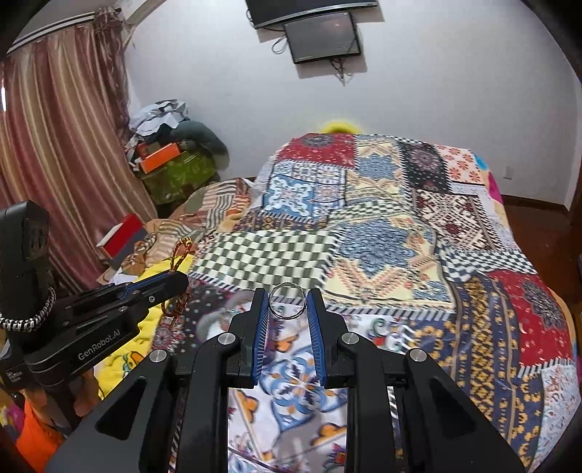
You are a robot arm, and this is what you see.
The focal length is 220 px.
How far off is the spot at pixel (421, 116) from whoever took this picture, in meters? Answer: roughly 1.006 metres
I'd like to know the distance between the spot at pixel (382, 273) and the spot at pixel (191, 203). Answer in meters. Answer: roughly 1.048 metres
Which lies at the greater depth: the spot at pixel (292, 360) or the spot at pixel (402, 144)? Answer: the spot at pixel (402, 144)
